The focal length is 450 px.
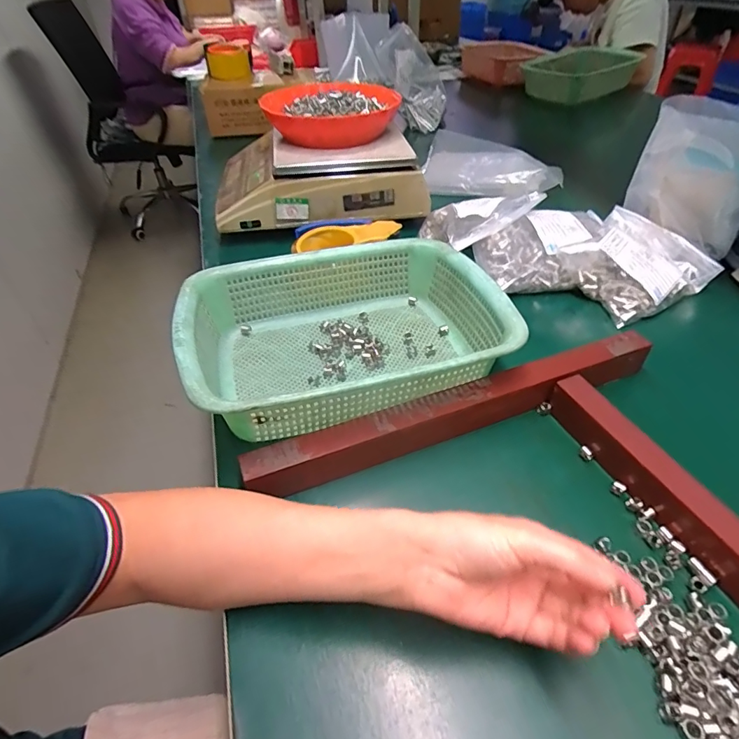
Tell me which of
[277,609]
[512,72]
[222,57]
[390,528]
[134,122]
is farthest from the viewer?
[134,122]

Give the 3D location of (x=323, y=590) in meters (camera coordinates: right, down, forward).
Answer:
(-0.027, 0.130, 0.264)

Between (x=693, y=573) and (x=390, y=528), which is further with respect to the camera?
(x=693, y=573)

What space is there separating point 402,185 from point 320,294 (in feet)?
0.852

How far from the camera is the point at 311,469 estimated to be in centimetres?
35.0

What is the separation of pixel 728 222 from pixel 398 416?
485 mm

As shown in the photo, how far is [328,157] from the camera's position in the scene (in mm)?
639

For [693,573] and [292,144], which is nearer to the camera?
[693,573]

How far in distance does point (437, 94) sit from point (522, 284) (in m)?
0.783

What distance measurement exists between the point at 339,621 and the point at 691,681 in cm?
20.6

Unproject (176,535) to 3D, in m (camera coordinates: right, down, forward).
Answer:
(-0.122, 0.105, 0.284)

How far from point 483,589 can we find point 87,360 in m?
1.820

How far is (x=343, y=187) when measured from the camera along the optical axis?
25.81 inches

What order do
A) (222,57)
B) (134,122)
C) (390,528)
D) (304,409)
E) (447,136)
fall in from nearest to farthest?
(390,528) < (304,409) < (447,136) < (222,57) < (134,122)

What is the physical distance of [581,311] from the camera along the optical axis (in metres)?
0.565

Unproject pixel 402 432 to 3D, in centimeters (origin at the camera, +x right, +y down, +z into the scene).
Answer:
(2.7, 5.2, 36.9)

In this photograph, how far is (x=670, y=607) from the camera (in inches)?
11.38

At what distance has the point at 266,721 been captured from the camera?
0.838 ft

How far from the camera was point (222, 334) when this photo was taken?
478 millimetres

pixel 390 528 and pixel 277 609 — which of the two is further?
pixel 277 609

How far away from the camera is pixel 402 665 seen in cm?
27.4

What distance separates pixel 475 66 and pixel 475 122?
173 mm

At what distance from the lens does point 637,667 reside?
0.271 metres
